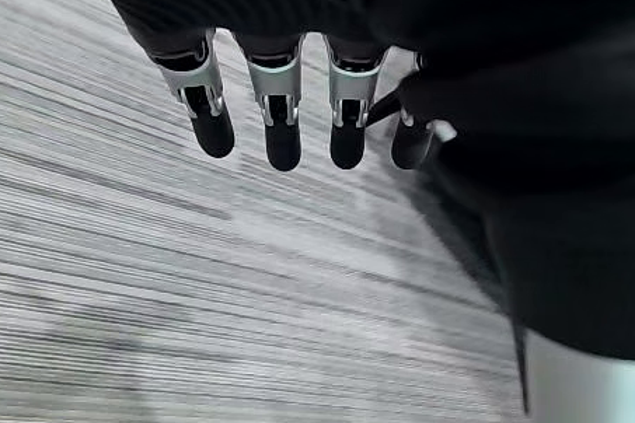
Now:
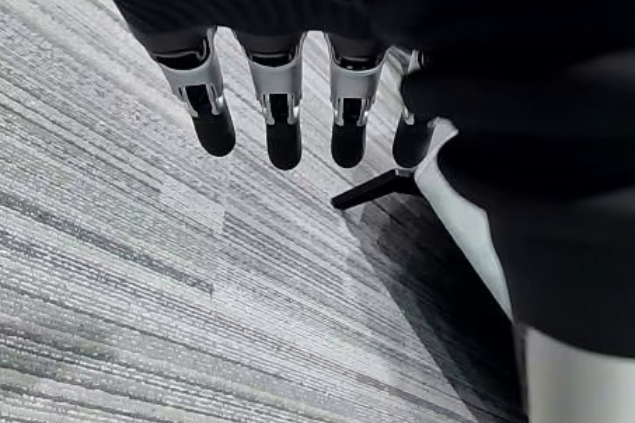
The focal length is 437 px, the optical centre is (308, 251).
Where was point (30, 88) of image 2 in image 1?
[77, 85]
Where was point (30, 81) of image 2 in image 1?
[75, 79]
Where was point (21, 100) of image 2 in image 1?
[76, 96]
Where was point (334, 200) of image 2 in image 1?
hidden
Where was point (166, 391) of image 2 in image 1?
[197, 289]
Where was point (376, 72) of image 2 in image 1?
on the gripper
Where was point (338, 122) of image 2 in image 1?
on the gripper
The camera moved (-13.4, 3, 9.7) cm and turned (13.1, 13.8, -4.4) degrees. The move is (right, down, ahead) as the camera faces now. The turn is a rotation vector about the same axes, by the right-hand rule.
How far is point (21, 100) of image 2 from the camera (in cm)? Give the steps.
Same point in image 1: (76, 96)
Lens distortion: small
Corrected for the turn = (76, 96) rotated by (-13.1, -13.8, 4.4) degrees = (-49, 162)
Shift in x = -49 - 21 = -70 px
Pixels from centre = -49 - 308 = -357 px
Depth = (focal length * move right - pixels from centre * move ahead) / shift = (437 * (-13.4) - (-357) * 9.7) / (-70) = (-5855.8 - (-3462.9)) / (-70) = -2392.9 / (-70) = 34.2 cm
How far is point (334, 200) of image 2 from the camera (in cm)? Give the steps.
Same point in image 1: hidden, so can't triangulate
Estimated depth ~ 65.7 cm
